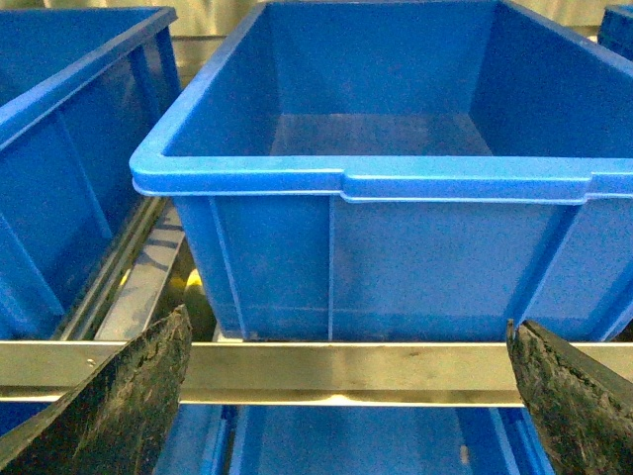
**What's the distance between the empty blue box at (376, 182) and the point at (10, 142)? Measure in millimeters. Roughly is fine.**
250 mm

**Looking at this photo, what's the depth of the empty blue box at (376, 182)? Measure in millimeters. Roughly is fine.**
187 mm

**I'd like to know the distance between the point at (314, 351) and the point at (273, 151). Measure in millimeters. Roughly is fine.**
352 mm

